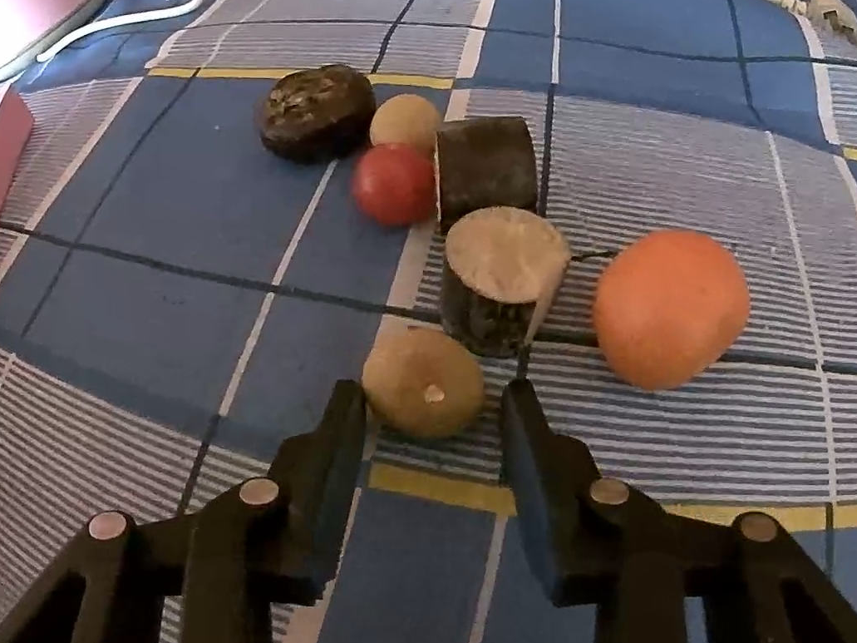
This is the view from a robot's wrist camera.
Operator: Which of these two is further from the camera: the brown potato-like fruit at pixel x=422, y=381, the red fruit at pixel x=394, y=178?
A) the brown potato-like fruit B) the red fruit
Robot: B
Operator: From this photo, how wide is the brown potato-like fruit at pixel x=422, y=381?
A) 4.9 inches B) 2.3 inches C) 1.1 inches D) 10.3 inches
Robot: C
